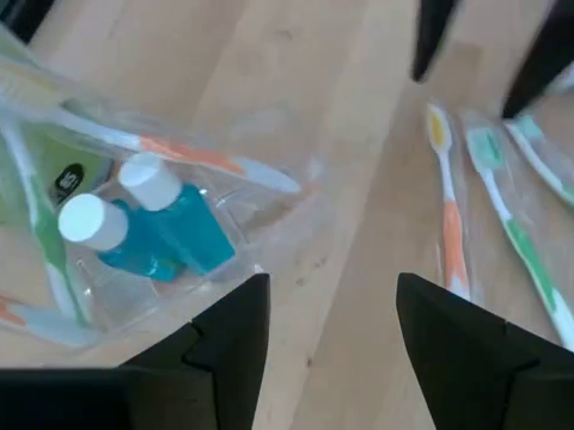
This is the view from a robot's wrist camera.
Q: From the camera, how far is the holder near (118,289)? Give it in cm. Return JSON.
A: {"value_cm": 25.7}
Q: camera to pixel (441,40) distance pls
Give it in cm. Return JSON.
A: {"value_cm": 16.3}
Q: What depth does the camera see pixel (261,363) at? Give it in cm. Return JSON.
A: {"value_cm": 9.2}
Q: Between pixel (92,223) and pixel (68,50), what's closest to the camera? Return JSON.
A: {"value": "pixel (92,223)"}
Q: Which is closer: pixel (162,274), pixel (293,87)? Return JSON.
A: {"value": "pixel (162,274)"}
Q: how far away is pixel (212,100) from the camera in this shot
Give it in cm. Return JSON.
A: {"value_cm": 29.0}
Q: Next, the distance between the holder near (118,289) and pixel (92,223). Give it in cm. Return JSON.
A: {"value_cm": 10.4}
